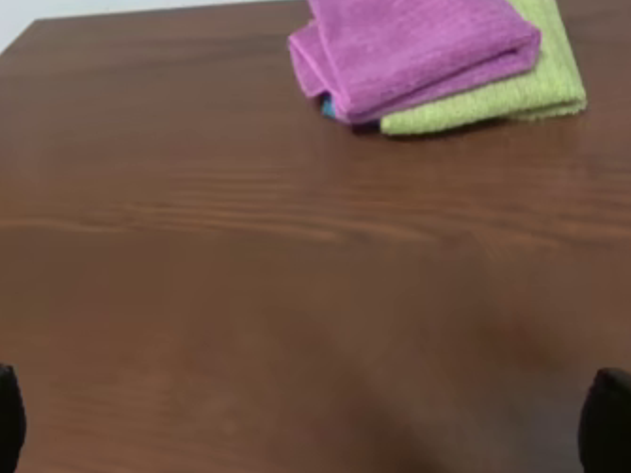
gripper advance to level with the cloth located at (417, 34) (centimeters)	36.5
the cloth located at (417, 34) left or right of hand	right
